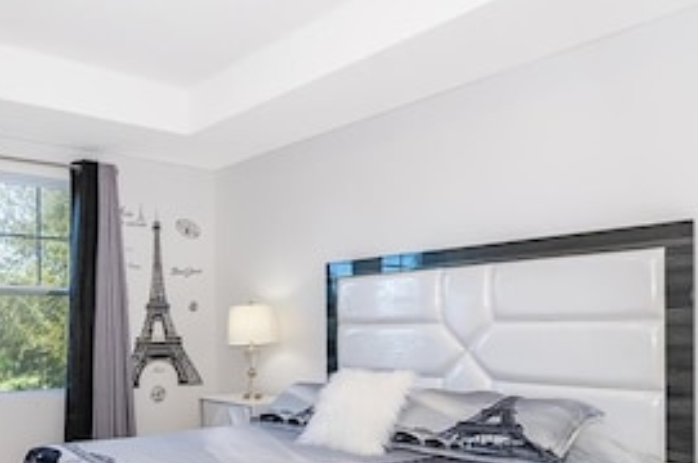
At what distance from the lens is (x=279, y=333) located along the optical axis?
5110 mm

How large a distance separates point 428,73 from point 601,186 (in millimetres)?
1027

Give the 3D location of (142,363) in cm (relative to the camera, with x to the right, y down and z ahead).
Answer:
(-160, 102, 516)

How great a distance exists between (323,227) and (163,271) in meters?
1.40

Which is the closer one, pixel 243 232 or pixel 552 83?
pixel 552 83

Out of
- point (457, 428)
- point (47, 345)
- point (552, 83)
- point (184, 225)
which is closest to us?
point (457, 428)

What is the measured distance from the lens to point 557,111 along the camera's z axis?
3.77 m

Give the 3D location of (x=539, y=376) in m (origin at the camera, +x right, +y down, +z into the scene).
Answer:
(0.89, 0.72, 3.54)

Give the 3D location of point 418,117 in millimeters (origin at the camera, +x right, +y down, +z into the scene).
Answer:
(362, -634, 4372)

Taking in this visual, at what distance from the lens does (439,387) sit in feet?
12.7

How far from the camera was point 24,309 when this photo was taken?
15.3ft

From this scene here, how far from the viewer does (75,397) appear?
4.60 meters

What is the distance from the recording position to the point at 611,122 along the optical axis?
11.8 ft

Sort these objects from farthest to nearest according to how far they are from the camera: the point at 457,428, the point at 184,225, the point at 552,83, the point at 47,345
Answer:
the point at 184,225 → the point at 47,345 → the point at 552,83 → the point at 457,428

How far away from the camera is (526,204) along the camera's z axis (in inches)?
151

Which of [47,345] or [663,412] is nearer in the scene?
[663,412]

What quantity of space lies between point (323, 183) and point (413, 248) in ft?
3.08

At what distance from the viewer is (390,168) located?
4.50 m

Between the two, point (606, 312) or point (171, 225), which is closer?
point (606, 312)

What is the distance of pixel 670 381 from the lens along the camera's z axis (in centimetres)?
319

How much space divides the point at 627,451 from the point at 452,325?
1078 mm

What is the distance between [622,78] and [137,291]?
3.45 meters

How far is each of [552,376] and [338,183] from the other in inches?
77.2
